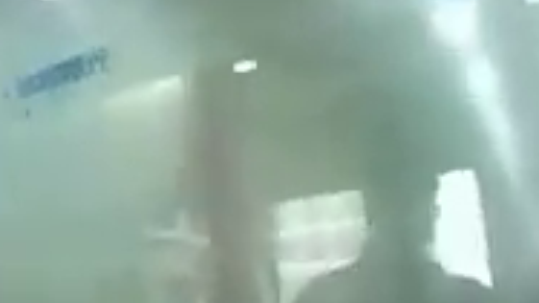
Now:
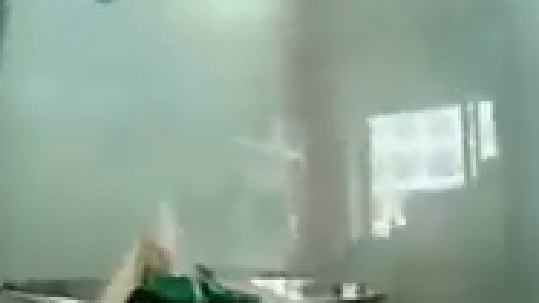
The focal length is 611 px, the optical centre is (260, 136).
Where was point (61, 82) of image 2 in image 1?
out of view
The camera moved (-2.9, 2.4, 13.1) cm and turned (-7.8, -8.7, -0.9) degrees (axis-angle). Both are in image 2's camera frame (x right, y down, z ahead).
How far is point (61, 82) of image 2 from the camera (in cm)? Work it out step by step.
Match in image 1: out of view, so can't triangulate
Depth ≈ 83.7 cm
